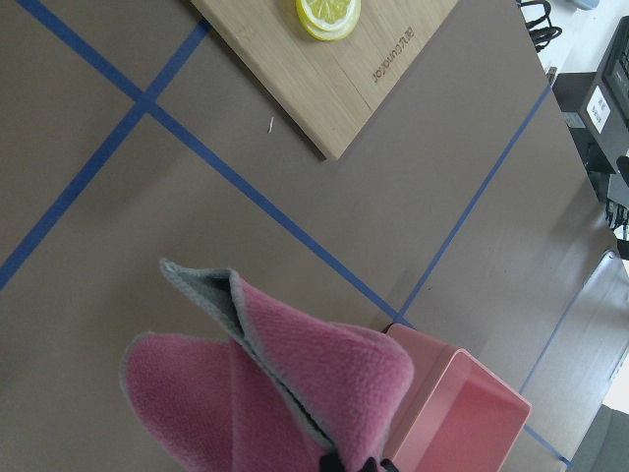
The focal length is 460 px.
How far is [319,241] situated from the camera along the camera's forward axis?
0.484 m

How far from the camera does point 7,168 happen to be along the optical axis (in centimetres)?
31.3

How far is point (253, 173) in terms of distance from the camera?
421 mm

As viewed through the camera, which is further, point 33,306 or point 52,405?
point 52,405

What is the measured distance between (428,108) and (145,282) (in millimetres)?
360

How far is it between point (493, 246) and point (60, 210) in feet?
1.846

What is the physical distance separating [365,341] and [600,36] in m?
1.005

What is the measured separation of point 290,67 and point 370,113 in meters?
0.102

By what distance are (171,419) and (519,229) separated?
63.3 centimetres

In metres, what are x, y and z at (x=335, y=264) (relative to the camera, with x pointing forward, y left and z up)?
(0.505, -0.023, -0.028)

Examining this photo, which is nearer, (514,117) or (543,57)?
(514,117)

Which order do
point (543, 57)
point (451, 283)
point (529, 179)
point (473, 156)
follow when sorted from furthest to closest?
point (543, 57), point (529, 179), point (451, 283), point (473, 156)

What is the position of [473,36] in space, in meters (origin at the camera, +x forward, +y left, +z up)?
(0.540, -0.187, 0.239)

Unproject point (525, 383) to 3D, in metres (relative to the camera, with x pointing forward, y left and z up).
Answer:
(0.841, -0.387, -0.268)

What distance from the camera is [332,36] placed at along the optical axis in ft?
1.302

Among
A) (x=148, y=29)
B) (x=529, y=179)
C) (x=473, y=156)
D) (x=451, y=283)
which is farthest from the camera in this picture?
(x=529, y=179)

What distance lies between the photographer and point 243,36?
0.368 metres

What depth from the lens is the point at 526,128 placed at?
64.7 centimetres

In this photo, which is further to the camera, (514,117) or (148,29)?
(514,117)

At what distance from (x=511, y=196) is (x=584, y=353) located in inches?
20.26

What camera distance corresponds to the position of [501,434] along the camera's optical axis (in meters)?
0.650

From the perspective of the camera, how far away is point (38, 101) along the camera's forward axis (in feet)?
1.029

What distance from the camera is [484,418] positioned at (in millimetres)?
672
